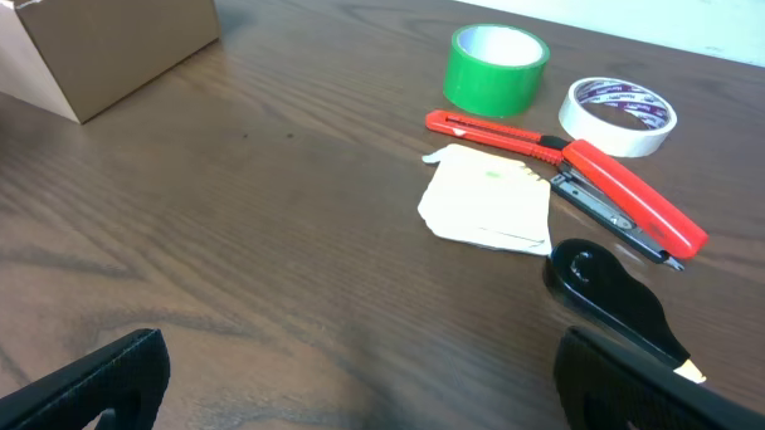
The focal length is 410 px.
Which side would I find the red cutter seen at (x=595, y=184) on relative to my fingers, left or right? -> Right.
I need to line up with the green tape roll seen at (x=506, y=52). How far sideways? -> Right by 14.2 cm.
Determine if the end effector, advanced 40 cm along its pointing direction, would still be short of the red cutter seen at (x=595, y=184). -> No.
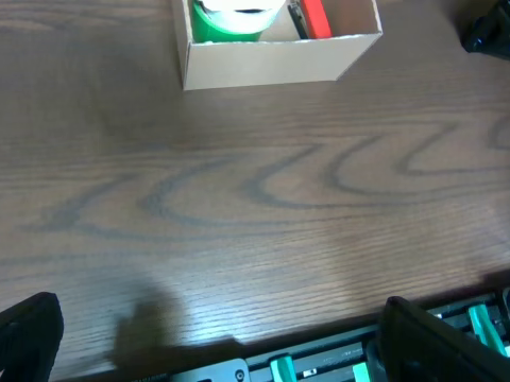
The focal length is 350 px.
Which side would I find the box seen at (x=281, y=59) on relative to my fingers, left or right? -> Right.
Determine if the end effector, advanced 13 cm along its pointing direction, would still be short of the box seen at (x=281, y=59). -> Yes.
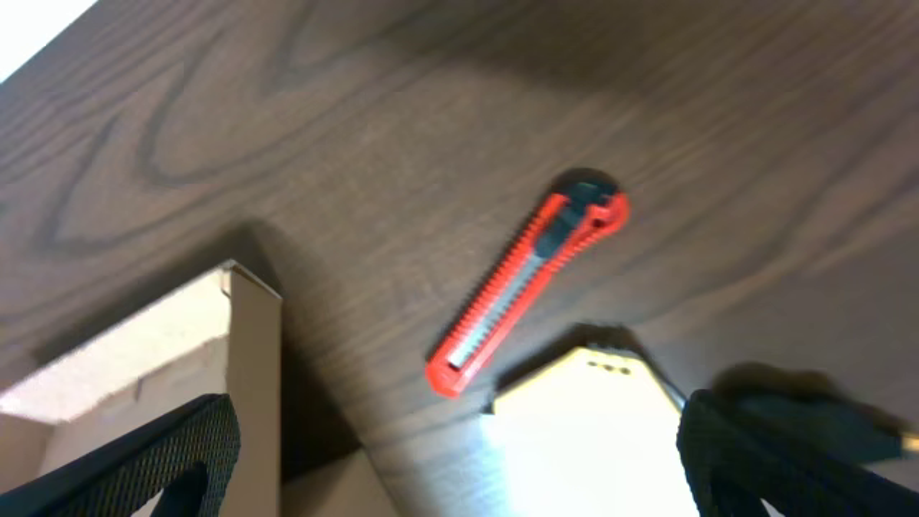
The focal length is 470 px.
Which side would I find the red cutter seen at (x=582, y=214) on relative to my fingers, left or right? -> Right.
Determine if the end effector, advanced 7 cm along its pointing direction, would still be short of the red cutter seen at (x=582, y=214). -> Yes.
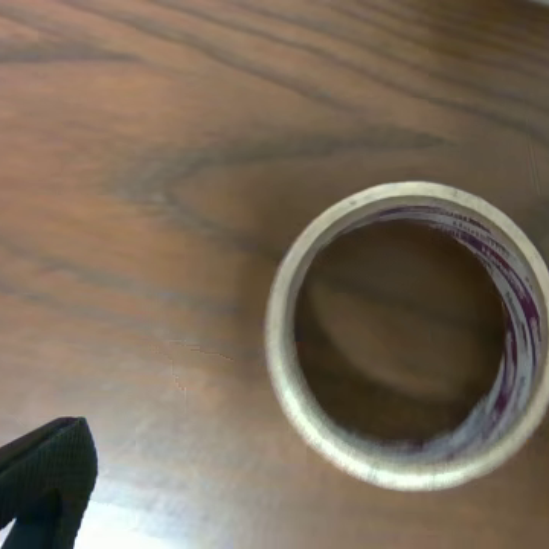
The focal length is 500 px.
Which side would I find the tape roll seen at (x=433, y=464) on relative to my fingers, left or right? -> Right.
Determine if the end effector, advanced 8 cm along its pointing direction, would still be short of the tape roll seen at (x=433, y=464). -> No.
